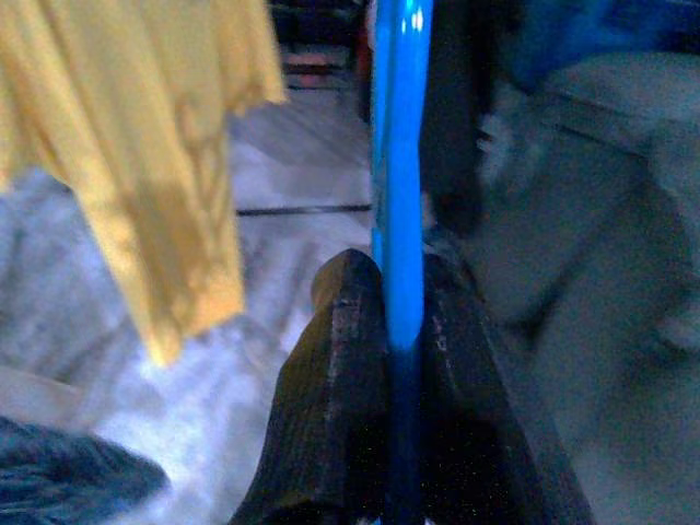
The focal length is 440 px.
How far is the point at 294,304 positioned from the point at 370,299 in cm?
81.2

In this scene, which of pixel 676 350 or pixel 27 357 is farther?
pixel 27 357

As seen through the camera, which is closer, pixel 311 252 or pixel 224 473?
pixel 224 473

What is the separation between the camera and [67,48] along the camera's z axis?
14.54 inches

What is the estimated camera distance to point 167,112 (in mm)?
462

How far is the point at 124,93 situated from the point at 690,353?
614mm

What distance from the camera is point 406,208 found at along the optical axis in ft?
0.225

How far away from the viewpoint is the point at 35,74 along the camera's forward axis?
1.177 feet

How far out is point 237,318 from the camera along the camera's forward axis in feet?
2.751

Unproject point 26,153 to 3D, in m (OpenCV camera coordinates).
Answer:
(-0.283, -0.087, 0.382)

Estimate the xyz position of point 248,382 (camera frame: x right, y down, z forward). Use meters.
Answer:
(-0.178, 0.224, 0.765)

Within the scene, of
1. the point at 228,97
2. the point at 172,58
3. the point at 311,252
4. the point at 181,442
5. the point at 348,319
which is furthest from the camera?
the point at 311,252

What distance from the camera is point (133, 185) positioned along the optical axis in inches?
18.28

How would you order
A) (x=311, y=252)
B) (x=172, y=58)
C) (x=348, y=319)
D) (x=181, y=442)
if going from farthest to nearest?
(x=311, y=252), (x=181, y=442), (x=172, y=58), (x=348, y=319)

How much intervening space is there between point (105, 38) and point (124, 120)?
0.239ft

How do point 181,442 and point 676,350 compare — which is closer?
point 676,350

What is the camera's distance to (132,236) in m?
0.482

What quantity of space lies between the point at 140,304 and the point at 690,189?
0.614 m

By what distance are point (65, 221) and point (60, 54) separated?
687 mm

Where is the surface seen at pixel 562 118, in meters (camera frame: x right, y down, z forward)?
(0.294, -0.188, 0.609)

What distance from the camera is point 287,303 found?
868 mm

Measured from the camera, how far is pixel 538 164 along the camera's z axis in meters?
0.666

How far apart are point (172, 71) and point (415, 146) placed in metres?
0.463
